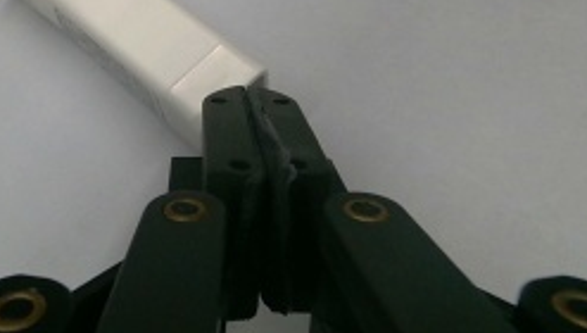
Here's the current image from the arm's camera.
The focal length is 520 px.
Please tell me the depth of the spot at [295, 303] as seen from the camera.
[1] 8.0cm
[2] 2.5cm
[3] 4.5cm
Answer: [1]
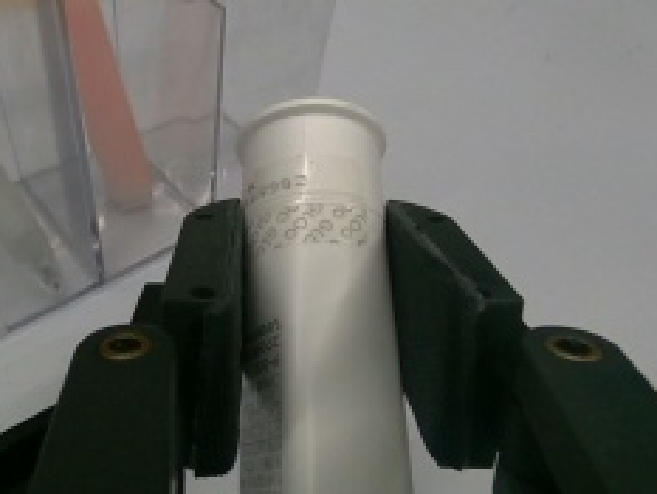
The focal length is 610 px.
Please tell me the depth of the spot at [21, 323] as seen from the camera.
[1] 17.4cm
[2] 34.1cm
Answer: [1]
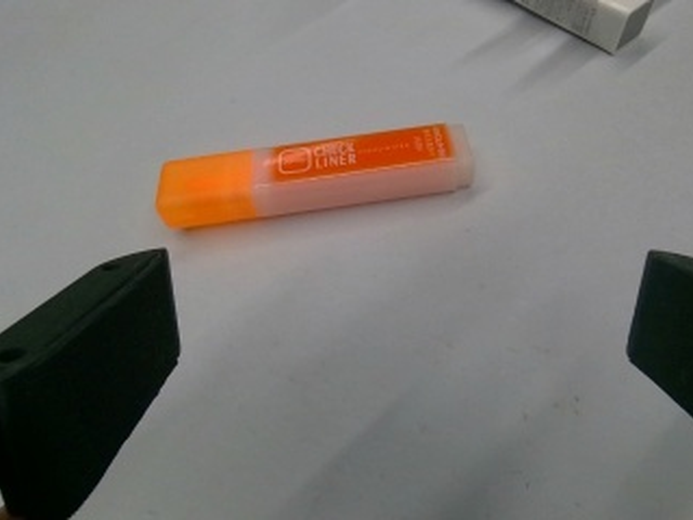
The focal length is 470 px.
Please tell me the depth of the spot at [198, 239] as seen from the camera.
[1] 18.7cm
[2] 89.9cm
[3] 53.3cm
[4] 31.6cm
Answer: [1]
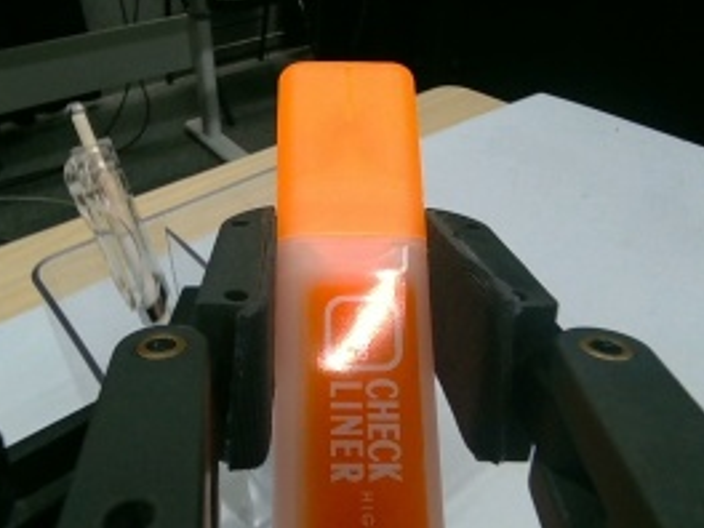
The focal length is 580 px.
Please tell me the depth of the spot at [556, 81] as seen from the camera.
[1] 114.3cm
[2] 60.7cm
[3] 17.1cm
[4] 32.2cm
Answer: [1]
